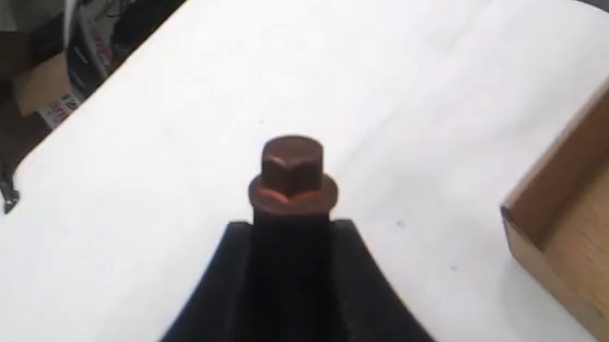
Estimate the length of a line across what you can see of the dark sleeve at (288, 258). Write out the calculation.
True span ≈ 1.5 cm
Opposite edges: (251, 258), (330, 259)
Span in the image = √((330 − 251)² + (259 − 258)²) = 79 px
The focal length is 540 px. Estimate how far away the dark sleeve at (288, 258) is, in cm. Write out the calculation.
Distance = focal length × true span ÷ span in the image = 540 × 1.5 ÷ 79 = 10.3 cm
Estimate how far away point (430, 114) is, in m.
0.398
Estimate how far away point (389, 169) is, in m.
0.380
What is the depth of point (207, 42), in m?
0.589
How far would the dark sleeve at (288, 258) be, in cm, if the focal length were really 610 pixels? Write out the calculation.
Distance = focal length × true span ÷ span in the image = 610 × 1.5 ÷ 79 = 11.6 cm
